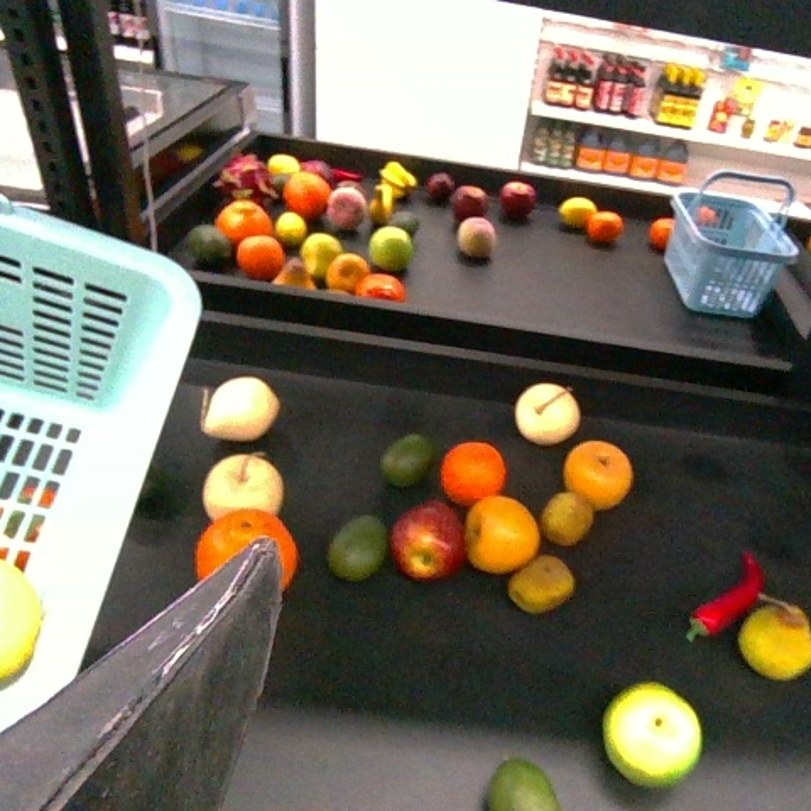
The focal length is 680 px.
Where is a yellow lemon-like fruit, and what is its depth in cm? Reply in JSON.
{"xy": [778, 642], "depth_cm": 67.6}
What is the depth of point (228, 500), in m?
0.702
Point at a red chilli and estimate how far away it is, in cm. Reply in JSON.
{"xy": [729, 597], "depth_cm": 75.3}
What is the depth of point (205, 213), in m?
1.375
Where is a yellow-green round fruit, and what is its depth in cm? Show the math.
Position in the image: (653, 732)
Endpoints: (617, 770), (686, 701)
Apparent span = sqrt((686 - 617)^2 + (770 - 701)^2) = 98 px
Physical span ≈ 8.5 cm
Depth = focal length * physical span / apparent span = 680 * 8.5 / 98 = 59.0 cm
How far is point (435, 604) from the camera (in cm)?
71.4
